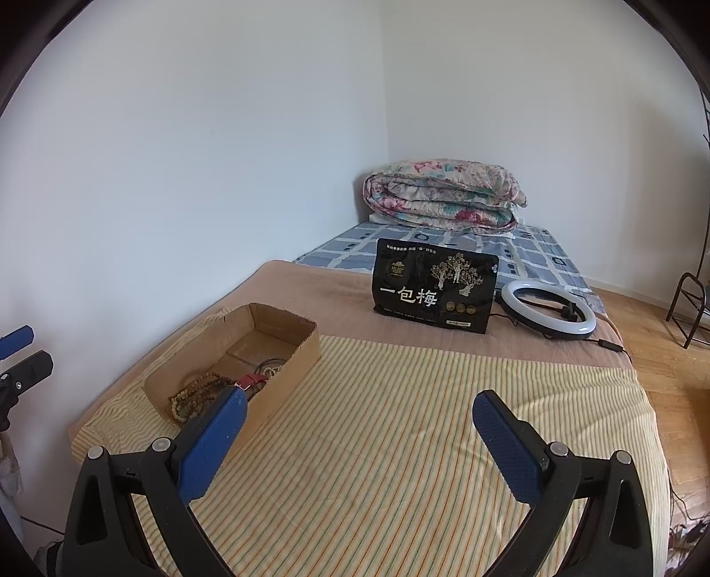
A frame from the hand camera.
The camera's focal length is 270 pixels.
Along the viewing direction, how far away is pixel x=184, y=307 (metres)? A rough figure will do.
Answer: Close to 0.55 m.
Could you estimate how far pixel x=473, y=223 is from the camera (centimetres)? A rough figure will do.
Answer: 110 cm from the camera.
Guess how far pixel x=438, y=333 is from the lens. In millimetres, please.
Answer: Estimated at 493 mm.
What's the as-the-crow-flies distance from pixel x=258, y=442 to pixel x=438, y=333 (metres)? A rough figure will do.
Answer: About 0.36 m.
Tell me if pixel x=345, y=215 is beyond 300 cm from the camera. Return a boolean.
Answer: False
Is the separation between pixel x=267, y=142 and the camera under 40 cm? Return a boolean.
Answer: False
